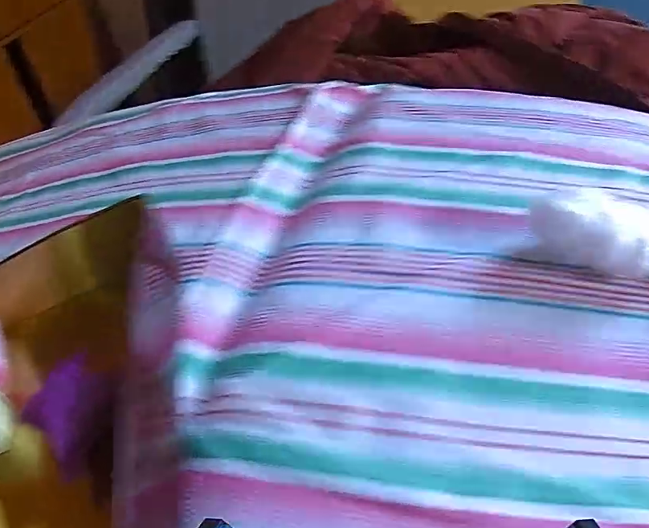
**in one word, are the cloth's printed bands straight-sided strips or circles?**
strips

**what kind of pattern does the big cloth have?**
pink, green and white stripes

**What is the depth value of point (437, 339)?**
22.4 cm

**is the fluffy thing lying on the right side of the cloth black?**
no, the fluffy thing on the right is white.

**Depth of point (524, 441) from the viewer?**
17.9 cm

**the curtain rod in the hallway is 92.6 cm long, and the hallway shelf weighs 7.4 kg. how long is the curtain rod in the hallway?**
the curtain rod in the hallway is 92.6 cm long.

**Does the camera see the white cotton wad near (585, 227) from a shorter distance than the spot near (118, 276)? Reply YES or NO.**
YES

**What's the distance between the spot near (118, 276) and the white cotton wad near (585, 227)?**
28.1 cm

